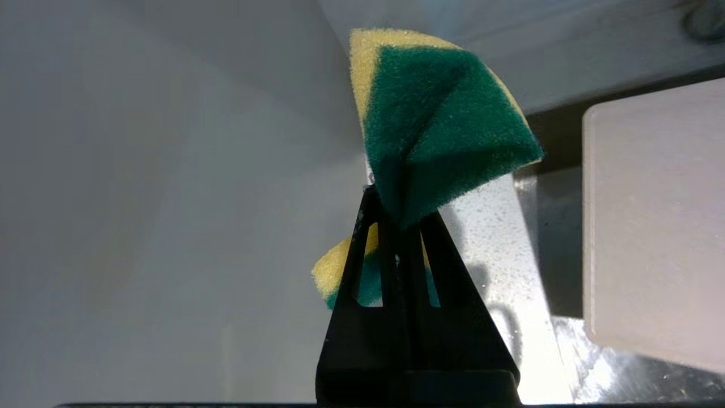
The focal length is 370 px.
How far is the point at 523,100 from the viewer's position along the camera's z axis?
49.2cm
